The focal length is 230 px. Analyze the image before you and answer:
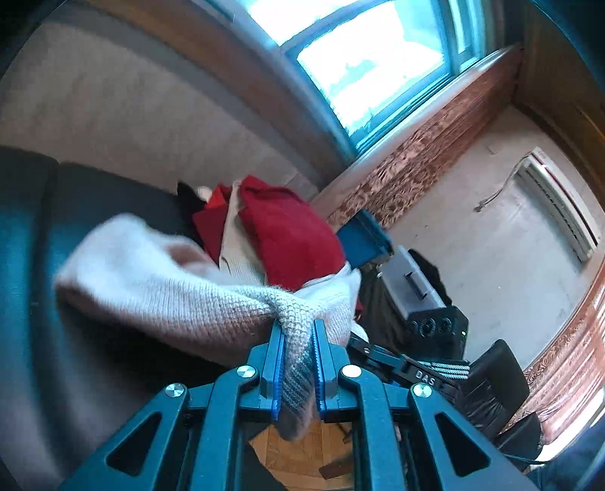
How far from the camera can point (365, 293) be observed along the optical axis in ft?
3.225

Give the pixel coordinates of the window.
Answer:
(363,64)

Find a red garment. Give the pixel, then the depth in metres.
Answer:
(291, 234), 0.486 metres

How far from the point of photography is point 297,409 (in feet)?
0.310

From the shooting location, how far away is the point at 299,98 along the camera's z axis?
2.094ft

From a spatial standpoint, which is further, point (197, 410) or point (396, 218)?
point (396, 218)

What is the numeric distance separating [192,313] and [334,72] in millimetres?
1062

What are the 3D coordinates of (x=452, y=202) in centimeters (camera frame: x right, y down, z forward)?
(100.3, -30.3, 131.4)

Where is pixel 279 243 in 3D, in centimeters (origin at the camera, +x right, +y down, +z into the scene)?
(-4.7, -0.4, 47.3)

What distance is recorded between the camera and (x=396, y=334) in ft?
2.732

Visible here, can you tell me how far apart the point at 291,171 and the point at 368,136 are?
0.537 metres

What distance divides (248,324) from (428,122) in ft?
3.640

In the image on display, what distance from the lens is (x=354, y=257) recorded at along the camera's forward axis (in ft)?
3.467

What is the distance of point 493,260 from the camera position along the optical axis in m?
1.117

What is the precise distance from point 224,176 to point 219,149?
0.347ft

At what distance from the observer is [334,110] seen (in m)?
0.835

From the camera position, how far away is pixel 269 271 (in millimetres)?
462

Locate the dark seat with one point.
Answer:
(94, 363)

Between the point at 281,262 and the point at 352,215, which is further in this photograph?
the point at 352,215
